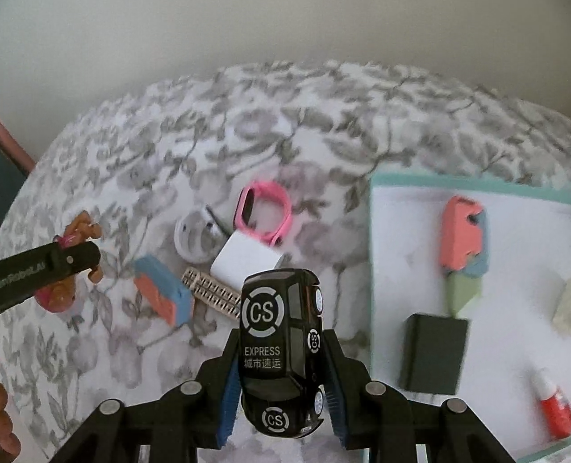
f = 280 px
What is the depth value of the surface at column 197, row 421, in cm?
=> 6.0 cm.
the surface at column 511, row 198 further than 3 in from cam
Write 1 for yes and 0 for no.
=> 1
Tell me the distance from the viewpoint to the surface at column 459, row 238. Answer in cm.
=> 18.2 cm.
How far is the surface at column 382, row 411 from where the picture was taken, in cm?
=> 6.0 cm.
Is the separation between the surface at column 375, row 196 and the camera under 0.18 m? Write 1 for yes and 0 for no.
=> 0
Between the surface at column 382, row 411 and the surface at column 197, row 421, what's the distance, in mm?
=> 52 mm.
